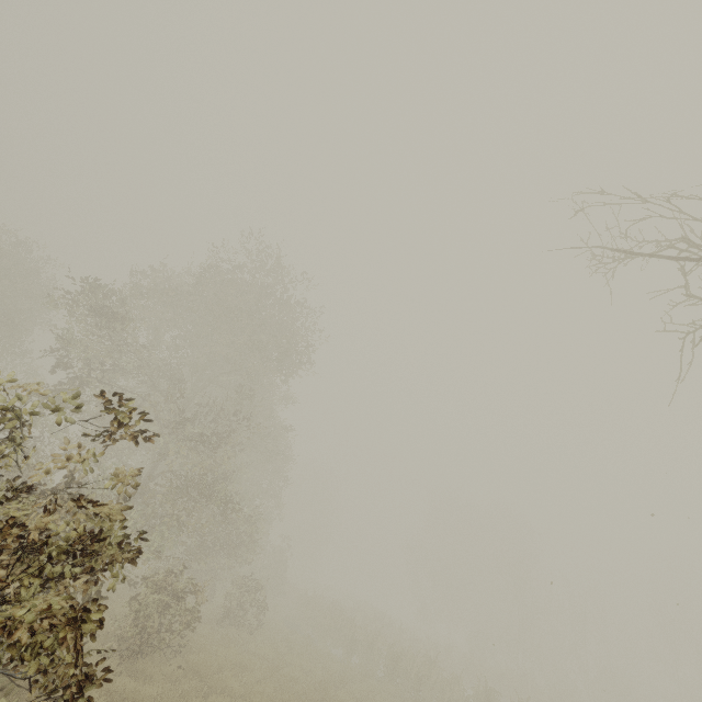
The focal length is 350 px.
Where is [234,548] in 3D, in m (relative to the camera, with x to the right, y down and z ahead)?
(-5.78, 9.80, 17.38)

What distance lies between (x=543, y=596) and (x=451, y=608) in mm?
17900

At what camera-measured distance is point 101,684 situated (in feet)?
8.99

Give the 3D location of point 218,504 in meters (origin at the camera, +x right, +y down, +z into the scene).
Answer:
(-5.15, 5.96, 13.67)

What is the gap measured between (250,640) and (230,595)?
2.10 metres

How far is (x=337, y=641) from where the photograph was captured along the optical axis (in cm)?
2119

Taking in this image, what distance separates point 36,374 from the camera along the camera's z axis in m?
24.3

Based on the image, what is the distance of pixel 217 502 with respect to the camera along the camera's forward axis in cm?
1369

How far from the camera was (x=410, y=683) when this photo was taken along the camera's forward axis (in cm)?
1641

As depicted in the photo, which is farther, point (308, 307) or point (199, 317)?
point (308, 307)

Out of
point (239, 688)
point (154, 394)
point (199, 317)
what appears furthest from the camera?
point (199, 317)

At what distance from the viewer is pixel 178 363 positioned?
18.3m

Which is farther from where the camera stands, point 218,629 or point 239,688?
point 218,629

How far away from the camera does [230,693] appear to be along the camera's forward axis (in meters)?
9.26

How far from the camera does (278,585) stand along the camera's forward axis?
27844 millimetres

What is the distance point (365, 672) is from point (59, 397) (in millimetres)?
17405

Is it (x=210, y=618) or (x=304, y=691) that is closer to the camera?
(x=304, y=691)

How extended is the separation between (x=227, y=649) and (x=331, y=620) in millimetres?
11247

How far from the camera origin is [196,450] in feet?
48.4

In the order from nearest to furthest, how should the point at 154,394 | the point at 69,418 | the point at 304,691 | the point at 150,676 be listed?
the point at 69,418 < the point at 150,676 < the point at 304,691 < the point at 154,394

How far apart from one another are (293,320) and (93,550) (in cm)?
1782
